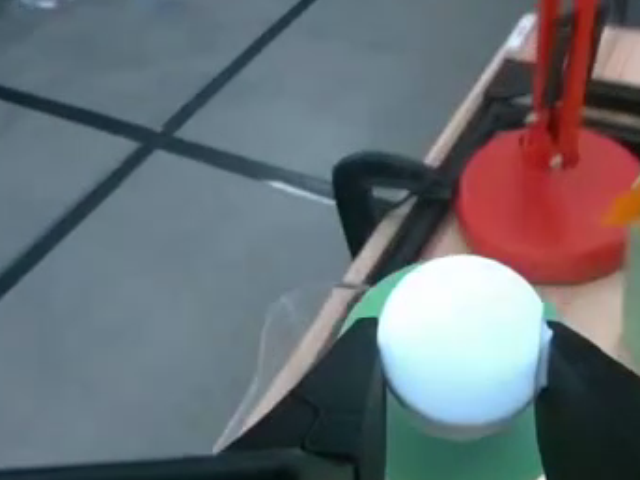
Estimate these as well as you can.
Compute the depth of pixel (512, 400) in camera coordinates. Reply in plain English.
Pixel (512, 400) has a depth from the camera of 8.6 cm.
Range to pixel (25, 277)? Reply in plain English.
From the lens, pixel (25, 277) is about 174.8 cm away.
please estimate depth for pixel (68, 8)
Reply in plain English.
From the viewpoint of this photo, pixel (68, 8) is 280.0 cm away.
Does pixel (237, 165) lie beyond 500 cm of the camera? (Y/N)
N
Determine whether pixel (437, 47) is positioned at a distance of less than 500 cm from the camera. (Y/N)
Y
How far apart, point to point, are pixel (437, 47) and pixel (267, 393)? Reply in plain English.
Straight-line distance, pixel (437, 47) to pixel (267, 393): 194.7 cm.
